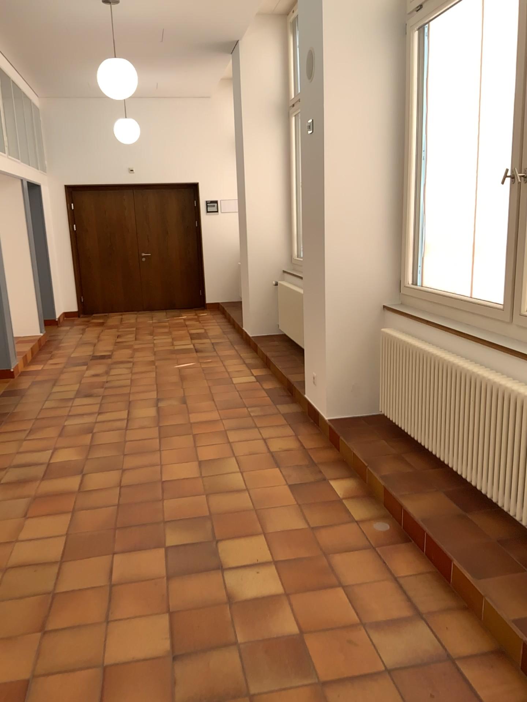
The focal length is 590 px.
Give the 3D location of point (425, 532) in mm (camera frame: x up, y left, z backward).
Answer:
(-892, -770, -2764)

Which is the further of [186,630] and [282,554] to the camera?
[282,554]

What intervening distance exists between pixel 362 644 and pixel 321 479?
1.41 metres

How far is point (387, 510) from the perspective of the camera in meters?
3.14

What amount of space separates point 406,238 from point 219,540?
2.42 metres

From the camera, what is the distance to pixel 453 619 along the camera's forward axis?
2318mm

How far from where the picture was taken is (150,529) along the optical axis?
304 centimetres

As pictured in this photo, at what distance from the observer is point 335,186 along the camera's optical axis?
4.01 m

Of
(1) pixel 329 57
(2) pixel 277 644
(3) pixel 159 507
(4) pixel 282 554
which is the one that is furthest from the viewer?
(1) pixel 329 57

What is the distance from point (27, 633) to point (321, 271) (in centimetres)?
291

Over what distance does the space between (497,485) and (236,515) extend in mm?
1338

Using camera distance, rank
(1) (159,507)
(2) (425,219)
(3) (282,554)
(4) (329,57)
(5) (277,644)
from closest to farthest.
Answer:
(5) (277,644) → (3) (282,554) → (1) (159,507) → (4) (329,57) → (2) (425,219)

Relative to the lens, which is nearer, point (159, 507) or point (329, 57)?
point (159, 507)

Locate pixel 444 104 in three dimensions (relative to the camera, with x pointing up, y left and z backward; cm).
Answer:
(163, -124, -398)

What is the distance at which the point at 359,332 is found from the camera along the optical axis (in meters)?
4.22

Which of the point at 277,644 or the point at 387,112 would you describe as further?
the point at 387,112

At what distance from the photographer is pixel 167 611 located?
241 cm

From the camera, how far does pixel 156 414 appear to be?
4.86 meters

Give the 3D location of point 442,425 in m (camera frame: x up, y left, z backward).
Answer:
(-0.46, -1.00, -3.26)

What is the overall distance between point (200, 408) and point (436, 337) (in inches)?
88.3

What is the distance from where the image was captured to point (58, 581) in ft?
8.63

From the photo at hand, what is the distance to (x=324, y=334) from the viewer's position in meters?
4.30

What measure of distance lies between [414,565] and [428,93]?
3025mm
